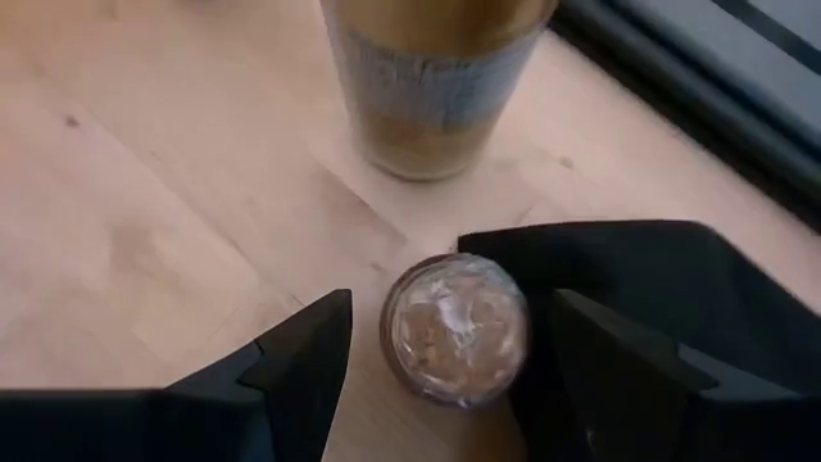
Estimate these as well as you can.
Aiming the tool tip at the tan cylinder located at (430, 84) without moving forward requires 1 cm left and 5 cm up.
